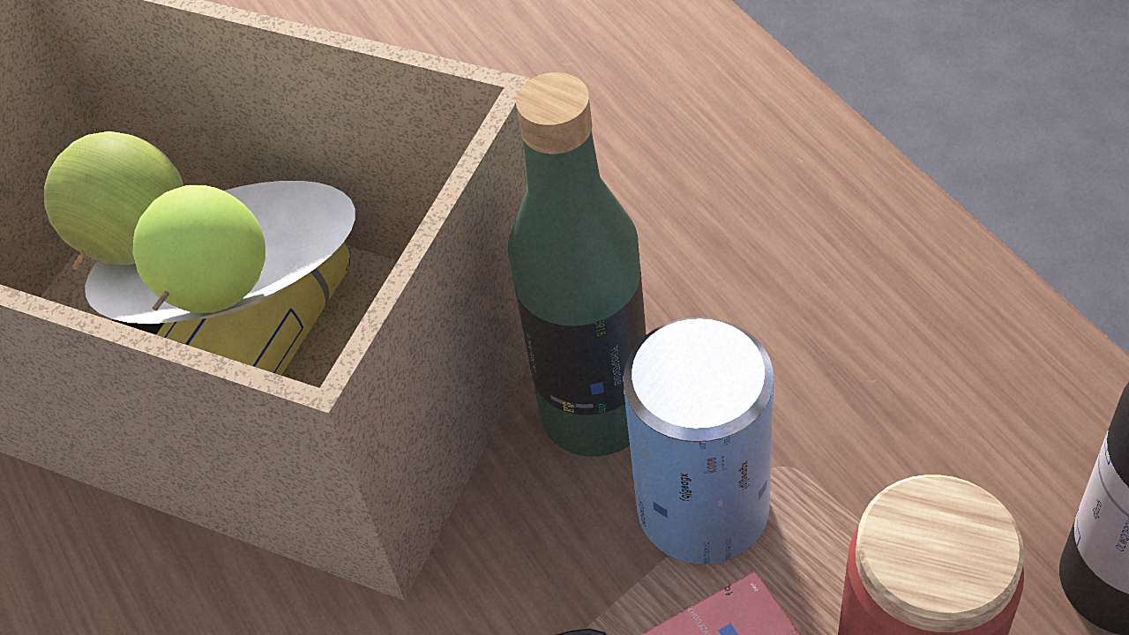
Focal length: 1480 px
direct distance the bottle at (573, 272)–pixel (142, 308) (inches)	8.7
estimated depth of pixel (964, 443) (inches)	29.7
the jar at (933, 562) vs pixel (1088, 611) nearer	jar at (933, 562)
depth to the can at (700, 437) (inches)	24.8
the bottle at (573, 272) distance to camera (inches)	25.7
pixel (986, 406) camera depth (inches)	30.1
